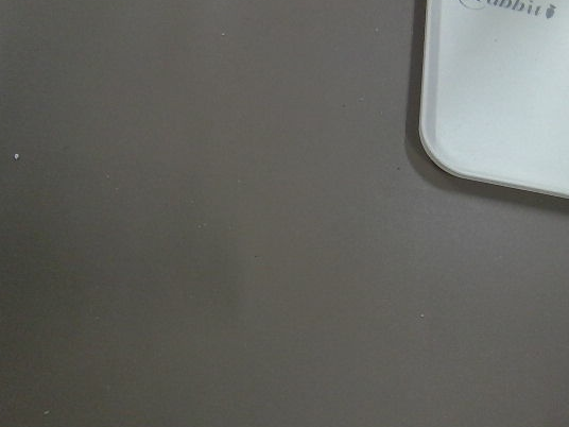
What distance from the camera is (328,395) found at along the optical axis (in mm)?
282

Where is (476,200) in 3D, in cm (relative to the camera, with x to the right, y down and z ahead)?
(13.3, -0.9, 33.7)

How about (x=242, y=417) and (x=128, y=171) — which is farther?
(x=128, y=171)

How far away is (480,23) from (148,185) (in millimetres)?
290

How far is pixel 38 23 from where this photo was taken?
340 millimetres

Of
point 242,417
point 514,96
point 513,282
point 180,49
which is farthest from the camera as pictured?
point 514,96

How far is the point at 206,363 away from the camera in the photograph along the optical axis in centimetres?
28.1

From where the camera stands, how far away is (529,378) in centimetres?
30.0

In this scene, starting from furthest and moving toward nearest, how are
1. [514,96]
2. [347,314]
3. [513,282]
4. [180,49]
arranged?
[514,96], [180,49], [513,282], [347,314]

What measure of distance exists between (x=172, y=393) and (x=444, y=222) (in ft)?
0.655

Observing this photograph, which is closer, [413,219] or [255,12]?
[413,219]

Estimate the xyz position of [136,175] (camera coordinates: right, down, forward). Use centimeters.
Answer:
(-9.2, -2.4, 31.3)

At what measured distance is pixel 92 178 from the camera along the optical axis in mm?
308

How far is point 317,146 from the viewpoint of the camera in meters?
0.336

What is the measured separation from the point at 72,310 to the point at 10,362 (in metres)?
0.039

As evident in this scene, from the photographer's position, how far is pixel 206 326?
0.287m

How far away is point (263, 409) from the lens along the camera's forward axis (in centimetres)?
27.6

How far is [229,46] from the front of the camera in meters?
0.354

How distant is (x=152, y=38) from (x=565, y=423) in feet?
1.202

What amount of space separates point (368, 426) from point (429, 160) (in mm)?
179

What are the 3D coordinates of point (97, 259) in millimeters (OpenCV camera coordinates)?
(-109, 27, 292)

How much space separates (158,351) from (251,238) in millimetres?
83

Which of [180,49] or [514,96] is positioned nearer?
[180,49]
